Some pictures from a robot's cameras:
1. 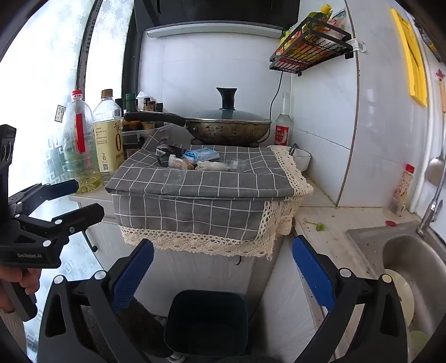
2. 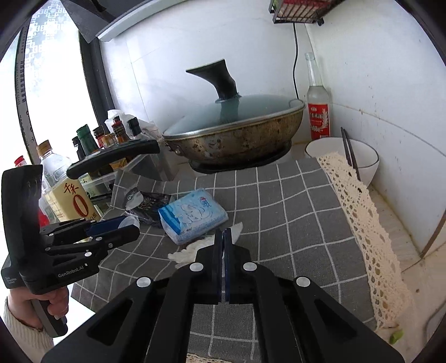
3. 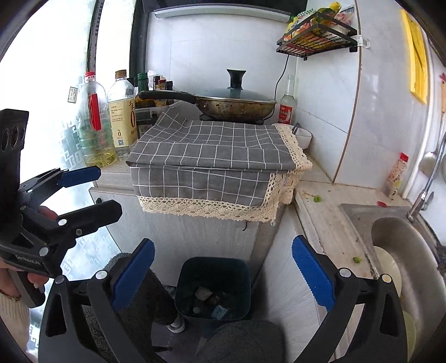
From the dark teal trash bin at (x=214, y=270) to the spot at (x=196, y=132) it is forty-nine centimetres.
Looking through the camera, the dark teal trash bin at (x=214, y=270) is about sixty centimetres away.
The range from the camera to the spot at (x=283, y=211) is forty-three centimetres.
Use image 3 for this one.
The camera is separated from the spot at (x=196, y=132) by forty-eight centimetres.
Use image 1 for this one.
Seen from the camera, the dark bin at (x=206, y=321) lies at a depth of fifty-six centimetres.
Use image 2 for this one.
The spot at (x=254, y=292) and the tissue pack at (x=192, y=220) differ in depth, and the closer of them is the spot at (x=254, y=292).
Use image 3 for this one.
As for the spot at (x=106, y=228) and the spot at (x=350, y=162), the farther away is the spot at (x=106, y=228).
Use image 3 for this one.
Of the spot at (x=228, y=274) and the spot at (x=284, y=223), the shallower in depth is the spot at (x=284, y=223).
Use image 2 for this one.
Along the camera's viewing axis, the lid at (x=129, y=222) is seventeen centimetres out.
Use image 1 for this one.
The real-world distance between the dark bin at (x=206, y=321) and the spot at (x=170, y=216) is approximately fifty-six centimetres.
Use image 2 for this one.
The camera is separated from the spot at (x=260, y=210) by twenty-one centimetres.
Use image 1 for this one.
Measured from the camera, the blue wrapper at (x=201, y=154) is thirty-nine centimetres away.
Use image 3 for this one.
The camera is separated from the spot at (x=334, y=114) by thirty-seven centimetres.
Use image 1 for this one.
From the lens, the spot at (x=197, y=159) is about thirty-eight centimetres away.
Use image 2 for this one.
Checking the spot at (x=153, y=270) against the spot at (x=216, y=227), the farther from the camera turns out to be the spot at (x=216, y=227).
